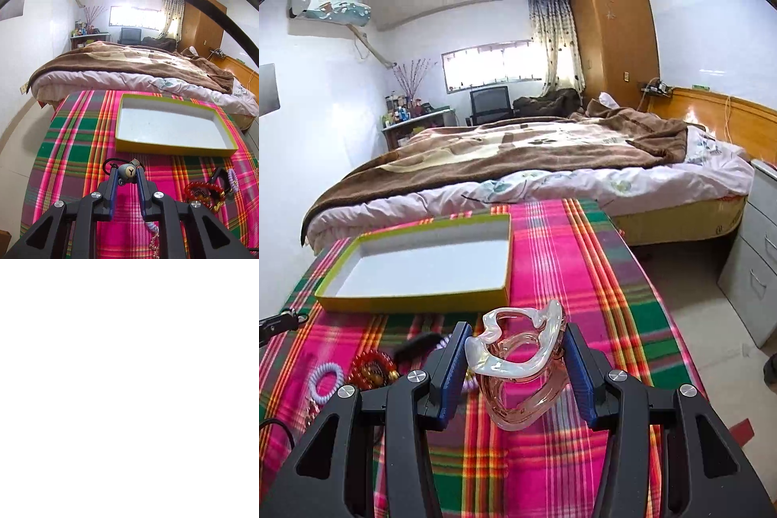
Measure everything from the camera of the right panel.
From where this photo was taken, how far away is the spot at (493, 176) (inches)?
28.9 in

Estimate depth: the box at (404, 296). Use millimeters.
237 mm

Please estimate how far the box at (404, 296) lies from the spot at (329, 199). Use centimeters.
78.2 cm

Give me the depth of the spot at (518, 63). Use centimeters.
212.8 cm

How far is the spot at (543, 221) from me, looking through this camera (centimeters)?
38.3 cm

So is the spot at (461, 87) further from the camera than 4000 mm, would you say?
no

